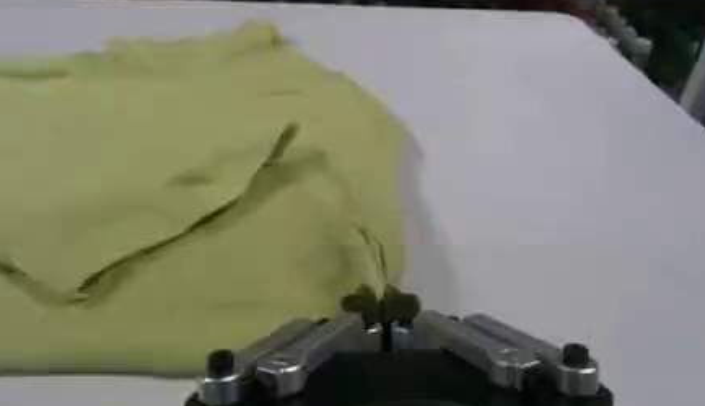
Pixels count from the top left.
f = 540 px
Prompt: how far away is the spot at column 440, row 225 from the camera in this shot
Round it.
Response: 12 inches.

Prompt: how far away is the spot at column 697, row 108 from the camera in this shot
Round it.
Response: 40 inches.

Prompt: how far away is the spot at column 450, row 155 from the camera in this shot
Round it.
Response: 14 inches.

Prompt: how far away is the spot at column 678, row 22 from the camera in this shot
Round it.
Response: 44 inches.

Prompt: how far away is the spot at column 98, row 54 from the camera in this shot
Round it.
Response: 18 inches.

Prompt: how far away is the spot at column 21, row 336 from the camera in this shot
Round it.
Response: 9 inches.

